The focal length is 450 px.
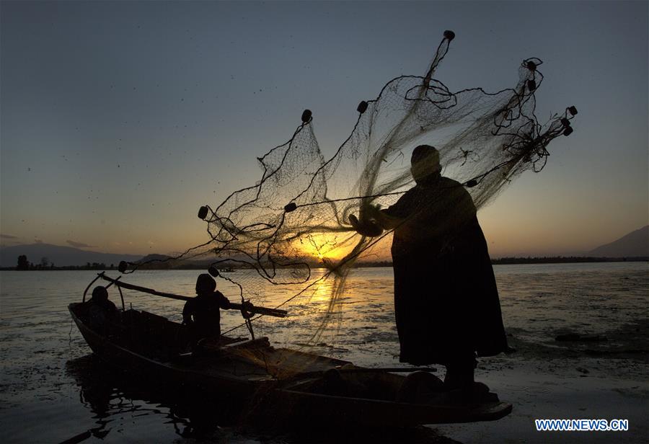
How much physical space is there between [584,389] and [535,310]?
11.1 m

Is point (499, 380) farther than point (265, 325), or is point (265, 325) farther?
point (265, 325)

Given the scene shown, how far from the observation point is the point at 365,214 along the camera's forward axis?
167 inches

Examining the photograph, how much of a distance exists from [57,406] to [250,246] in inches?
191

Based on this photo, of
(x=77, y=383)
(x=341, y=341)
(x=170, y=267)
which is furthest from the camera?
(x=341, y=341)

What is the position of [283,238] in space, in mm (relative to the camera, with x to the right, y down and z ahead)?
(-434, 180, 4738)

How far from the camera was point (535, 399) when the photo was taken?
6535 millimetres

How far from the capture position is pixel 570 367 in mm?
8281

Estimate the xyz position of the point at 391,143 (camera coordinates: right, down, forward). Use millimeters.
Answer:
(645, -756, 4305)

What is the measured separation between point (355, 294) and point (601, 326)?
55.9ft

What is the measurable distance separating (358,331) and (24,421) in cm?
856

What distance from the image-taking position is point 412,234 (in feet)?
13.7

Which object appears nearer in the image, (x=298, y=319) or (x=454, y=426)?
(x=454, y=426)

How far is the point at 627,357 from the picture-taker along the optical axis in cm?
880

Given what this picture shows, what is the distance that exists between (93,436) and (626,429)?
21.7 feet

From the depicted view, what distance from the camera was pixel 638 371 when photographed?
773 cm

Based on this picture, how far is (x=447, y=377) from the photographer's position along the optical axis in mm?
4324

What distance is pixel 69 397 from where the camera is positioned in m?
7.57

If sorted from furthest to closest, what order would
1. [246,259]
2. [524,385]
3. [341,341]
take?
[341,341], [524,385], [246,259]

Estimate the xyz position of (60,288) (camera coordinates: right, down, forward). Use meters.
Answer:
(-26.21, 6.63, 44.28)

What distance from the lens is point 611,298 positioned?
21469 millimetres

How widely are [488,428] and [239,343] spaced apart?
3588 millimetres

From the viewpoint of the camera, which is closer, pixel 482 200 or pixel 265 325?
pixel 482 200
